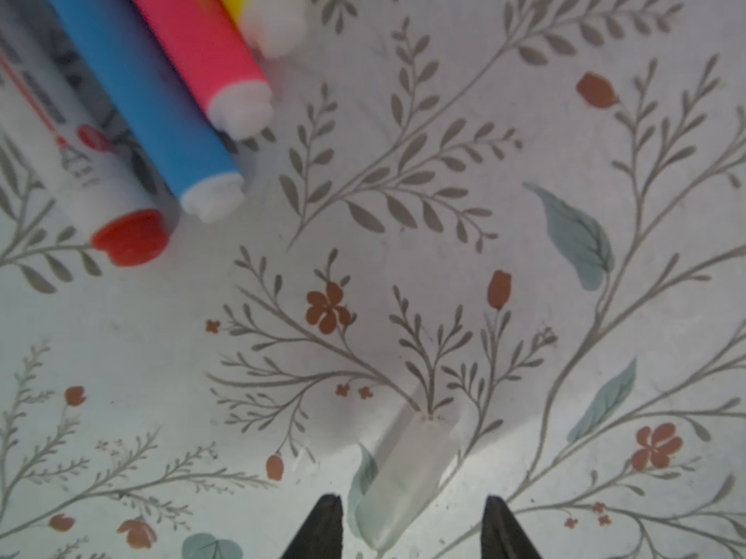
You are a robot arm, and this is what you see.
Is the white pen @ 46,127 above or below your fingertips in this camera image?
above
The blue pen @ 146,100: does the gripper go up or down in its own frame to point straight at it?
up
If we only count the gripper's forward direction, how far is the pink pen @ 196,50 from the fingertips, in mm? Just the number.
27
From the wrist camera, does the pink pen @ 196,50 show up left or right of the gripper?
left
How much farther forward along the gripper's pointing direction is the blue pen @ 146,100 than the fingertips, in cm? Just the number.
2.7
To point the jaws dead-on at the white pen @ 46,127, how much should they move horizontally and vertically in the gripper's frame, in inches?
3.0 left, then 3.4 up
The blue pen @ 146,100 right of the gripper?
no
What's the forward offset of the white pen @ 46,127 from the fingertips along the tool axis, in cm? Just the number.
2.4
